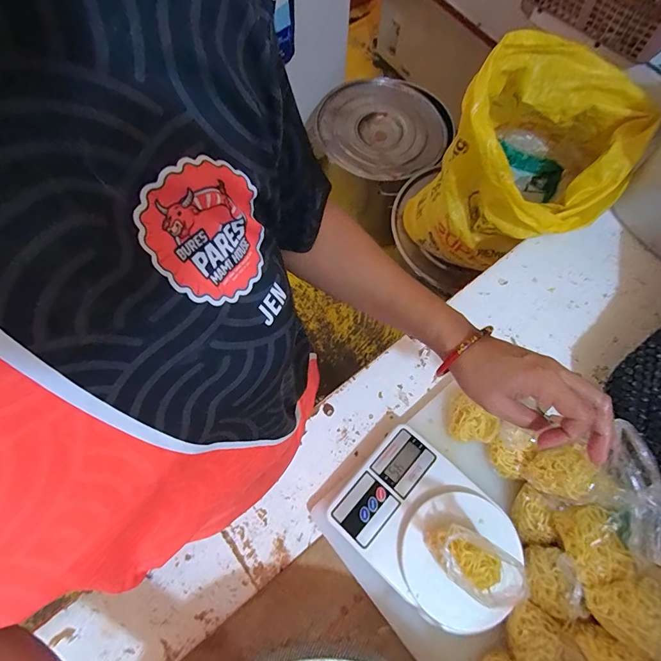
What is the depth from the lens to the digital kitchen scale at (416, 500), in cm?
45.4
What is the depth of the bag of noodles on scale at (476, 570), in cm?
39.0
